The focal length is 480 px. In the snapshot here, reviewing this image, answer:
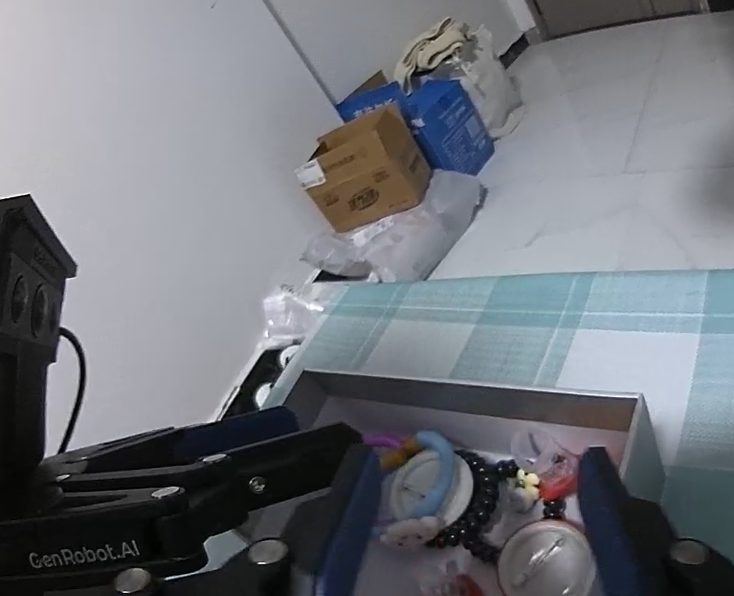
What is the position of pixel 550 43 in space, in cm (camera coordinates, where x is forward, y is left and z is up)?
(203.2, -82.9, 128.4)

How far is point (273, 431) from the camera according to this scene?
21.0 centimetres

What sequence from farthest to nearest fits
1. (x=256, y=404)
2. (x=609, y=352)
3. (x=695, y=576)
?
(x=256, y=404), (x=609, y=352), (x=695, y=576)

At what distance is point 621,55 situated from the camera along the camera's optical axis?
1.529m

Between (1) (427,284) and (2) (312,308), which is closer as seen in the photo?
(1) (427,284)

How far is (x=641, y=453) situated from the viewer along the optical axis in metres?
0.131

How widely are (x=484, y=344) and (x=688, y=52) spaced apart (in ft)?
5.657

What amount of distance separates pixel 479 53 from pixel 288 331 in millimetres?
1007

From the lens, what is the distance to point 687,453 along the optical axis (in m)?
0.161

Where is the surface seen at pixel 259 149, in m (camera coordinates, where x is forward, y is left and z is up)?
(1.186, 0.288, 0.378)

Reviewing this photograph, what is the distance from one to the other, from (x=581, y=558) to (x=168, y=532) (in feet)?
0.477

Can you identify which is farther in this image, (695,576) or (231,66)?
(231,66)

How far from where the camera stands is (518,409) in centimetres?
17.7

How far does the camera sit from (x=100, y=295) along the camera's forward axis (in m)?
0.932

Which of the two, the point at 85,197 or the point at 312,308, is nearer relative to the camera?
the point at 85,197

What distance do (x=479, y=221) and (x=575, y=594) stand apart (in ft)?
3.637

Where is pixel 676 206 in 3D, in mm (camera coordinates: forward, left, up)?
(831, -620, 202)

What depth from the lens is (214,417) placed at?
1.112 meters

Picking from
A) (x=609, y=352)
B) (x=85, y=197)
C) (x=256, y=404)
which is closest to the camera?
(x=609, y=352)

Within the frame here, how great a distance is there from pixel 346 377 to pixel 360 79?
4.558 ft

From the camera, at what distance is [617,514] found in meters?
0.074

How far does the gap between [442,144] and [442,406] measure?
45.65 inches

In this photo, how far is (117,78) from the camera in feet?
2.998
